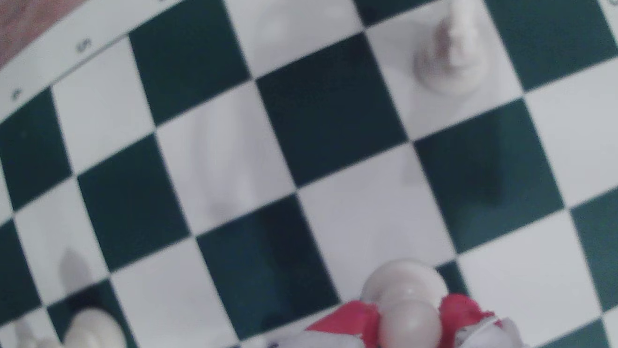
Question: Camera-to-pixel column 13, row 89 range? Use cm. Tell me briefly.
Answer: Pixel column 13, row 89 lies at roughly 19.6 cm from the camera.

Question: From where this photo was taken, how far away is pixel column 554, row 17? Use cm. Tell me briefly.
Answer: Seen from the camera, pixel column 554, row 17 lies at a depth of 16.2 cm.

Question: Quick one: depth of pixel column 175, row 147? Use cm. Tell me briefly.
Answer: The z-distance from the camera to pixel column 175, row 147 is 18.3 cm.

Question: Give me the depth of pixel column 518, row 6. Use cm. Tell me briefly.
Answer: Looking through the camera, pixel column 518, row 6 is about 16.4 cm away.

